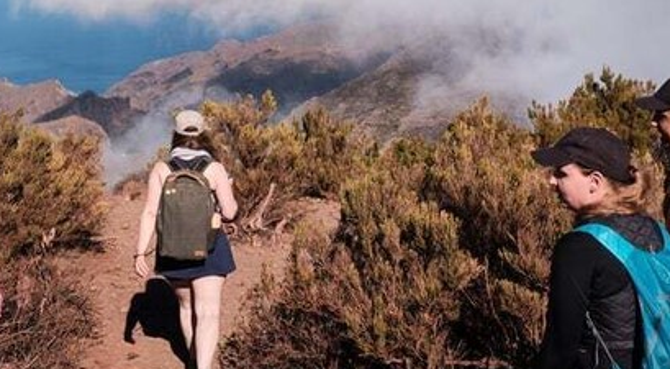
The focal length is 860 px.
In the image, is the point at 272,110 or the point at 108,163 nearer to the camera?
the point at 272,110

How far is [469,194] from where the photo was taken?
656 cm

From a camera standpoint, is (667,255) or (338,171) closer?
(667,255)

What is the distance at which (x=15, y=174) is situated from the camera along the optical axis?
7468 mm

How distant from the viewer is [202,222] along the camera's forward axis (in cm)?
502

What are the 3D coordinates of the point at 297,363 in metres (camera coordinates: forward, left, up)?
(6.02, 0.28, -1.19)

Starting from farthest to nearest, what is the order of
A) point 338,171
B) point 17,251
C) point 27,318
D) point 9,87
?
point 9,87 > point 338,171 > point 17,251 > point 27,318

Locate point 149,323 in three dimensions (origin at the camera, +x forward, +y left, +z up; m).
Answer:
(7.03, 1.51, -1.12)

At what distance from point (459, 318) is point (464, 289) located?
0.21 metres

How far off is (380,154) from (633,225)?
23.3 ft

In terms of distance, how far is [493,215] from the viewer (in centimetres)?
614

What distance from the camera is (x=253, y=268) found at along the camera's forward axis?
867 cm

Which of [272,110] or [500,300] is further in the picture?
[272,110]

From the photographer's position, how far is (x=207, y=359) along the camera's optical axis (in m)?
5.55

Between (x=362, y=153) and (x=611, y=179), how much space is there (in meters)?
8.51

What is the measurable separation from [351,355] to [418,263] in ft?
2.66

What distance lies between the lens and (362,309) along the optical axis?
5.66 m

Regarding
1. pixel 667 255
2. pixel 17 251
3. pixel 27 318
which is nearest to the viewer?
pixel 667 255

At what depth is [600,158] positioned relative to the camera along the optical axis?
2793mm

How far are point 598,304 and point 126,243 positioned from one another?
7275 millimetres

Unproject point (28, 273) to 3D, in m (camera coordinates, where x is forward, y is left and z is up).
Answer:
(6.36, 2.31, -0.67)

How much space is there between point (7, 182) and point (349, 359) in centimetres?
344

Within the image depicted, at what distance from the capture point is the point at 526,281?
5719mm
